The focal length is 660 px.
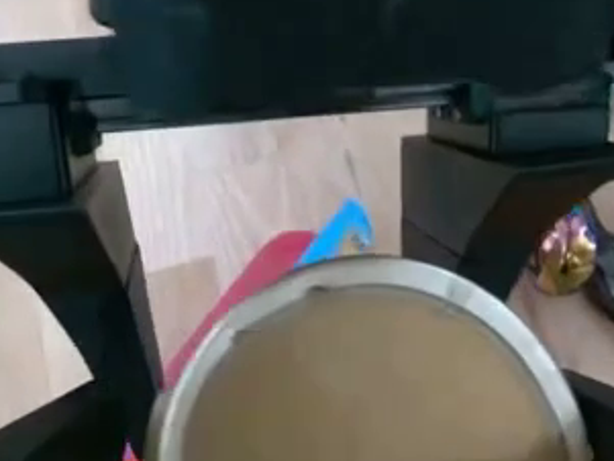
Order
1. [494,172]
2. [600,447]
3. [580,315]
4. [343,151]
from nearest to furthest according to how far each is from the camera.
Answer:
[600,447] → [494,172] → [580,315] → [343,151]

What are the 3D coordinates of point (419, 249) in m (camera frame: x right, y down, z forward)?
(0.025, 0.005, 0.152)

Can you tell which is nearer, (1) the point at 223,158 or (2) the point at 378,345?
(2) the point at 378,345

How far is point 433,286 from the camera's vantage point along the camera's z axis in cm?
9.3

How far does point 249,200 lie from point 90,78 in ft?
0.752

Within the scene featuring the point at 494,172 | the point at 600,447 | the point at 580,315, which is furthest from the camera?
the point at 580,315

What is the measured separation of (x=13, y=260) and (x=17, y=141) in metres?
0.020

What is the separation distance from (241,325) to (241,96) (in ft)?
0.124

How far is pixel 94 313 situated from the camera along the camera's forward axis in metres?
0.121

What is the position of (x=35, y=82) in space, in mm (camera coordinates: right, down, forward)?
(-42, -23, 102)

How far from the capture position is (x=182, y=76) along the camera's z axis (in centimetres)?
6.1

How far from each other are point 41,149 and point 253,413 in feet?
0.176

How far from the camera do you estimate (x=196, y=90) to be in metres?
0.062

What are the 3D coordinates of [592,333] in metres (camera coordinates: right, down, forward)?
(0.130, 0.048, 0.308)

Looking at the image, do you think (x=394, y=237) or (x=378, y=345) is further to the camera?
(x=394, y=237)

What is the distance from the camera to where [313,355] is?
0.090m

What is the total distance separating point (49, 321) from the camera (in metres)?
0.327

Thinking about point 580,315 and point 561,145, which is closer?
point 561,145

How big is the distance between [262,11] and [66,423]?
56mm

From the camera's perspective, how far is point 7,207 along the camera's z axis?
0.336 feet

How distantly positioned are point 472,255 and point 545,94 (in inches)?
1.26

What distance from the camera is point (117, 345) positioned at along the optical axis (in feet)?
0.408

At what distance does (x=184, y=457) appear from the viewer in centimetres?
8.5
